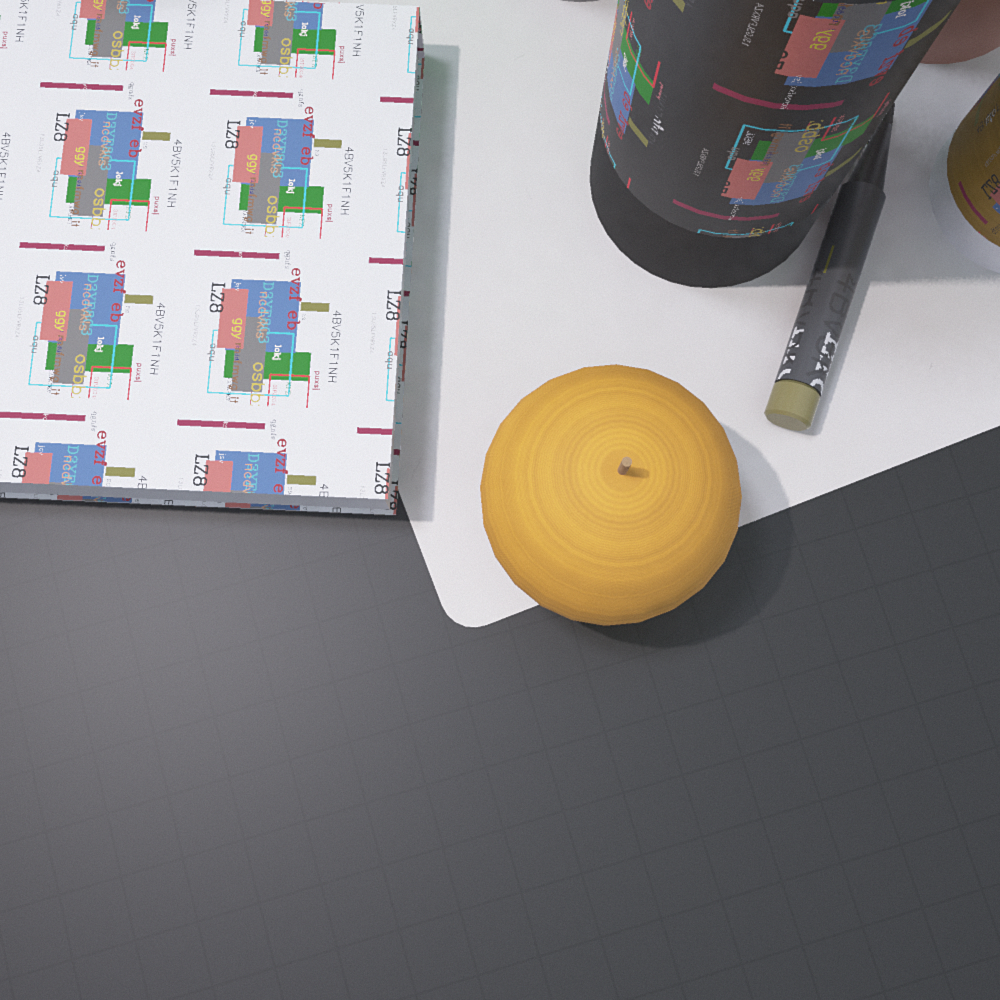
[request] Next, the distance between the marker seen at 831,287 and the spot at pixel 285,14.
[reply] 189 mm.
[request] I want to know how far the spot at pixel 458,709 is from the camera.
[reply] 342 mm.
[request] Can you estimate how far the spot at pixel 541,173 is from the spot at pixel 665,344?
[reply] 70 mm.
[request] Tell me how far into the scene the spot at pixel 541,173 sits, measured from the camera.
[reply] 373 mm.
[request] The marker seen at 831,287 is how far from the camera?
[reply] 350 mm.
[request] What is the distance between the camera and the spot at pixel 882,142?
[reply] 363 mm.
